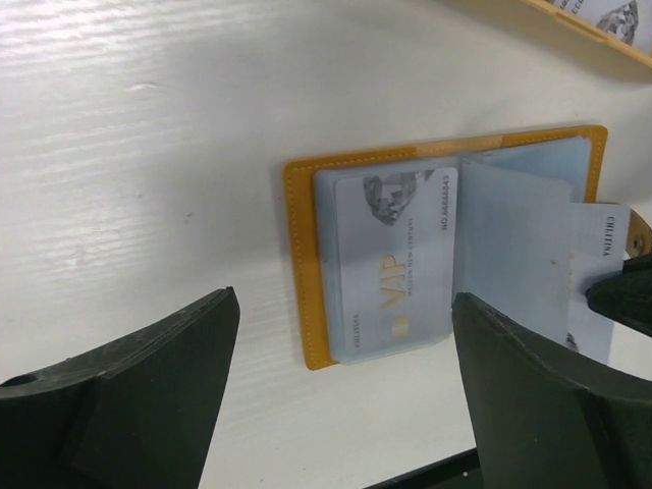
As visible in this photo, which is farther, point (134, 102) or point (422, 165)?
point (422, 165)

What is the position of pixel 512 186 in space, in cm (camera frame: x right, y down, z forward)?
(7.7, -2.4, 17.6)

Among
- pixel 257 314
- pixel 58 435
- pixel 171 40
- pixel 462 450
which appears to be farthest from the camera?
pixel 462 450

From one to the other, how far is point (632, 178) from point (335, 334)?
0.589 ft

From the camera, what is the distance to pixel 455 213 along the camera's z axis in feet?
0.649

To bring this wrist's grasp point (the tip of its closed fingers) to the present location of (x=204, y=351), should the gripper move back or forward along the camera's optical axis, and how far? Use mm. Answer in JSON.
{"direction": "back", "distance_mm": 29}

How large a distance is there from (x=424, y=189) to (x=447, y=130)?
2.9 cm

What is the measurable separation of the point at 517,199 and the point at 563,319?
0.055 meters

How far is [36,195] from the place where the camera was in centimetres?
16.6

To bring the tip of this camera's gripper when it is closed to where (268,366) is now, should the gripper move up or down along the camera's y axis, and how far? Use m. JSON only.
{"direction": "down", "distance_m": 0.041}

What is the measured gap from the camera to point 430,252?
0.199 meters

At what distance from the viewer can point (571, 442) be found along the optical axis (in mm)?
62

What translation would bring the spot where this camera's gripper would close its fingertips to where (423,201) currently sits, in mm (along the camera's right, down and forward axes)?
(35, -37, 40)

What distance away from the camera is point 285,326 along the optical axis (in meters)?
0.212

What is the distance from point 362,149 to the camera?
0.186 metres

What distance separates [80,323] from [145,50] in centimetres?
11.1

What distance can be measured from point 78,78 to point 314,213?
0.095 meters

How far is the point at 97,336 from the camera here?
0.630 feet

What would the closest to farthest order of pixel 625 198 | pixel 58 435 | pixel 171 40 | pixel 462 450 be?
pixel 58 435, pixel 171 40, pixel 625 198, pixel 462 450

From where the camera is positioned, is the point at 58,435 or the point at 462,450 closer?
the point at 58,435

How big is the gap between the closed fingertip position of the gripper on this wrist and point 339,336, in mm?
60

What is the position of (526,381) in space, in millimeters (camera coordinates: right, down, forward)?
(38, 26, 80)

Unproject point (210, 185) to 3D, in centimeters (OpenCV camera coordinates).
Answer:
(-4.5, -2.3, 17.9)

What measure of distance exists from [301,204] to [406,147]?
52 mm

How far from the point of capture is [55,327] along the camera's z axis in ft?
0.612

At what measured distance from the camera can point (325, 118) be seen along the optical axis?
178 mm

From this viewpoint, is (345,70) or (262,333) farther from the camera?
(262,333)
